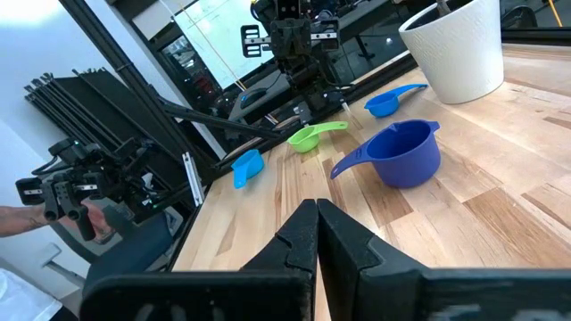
- Between the spot at x=310, y=31 and the spot at x=319, y=69, which is further from where the shot was taken?
- The spot at x=319, y=69.
- What's the camera's distance to the spot at x=313, y=235? Report lengths in cm. No need to be exact.
- 7 cm.
- Please determine how far apart the spot at x=319, y=69 and the spot at x=310, y=31 are. Report lengths in cm. No need to be exact.
- 15 cm.
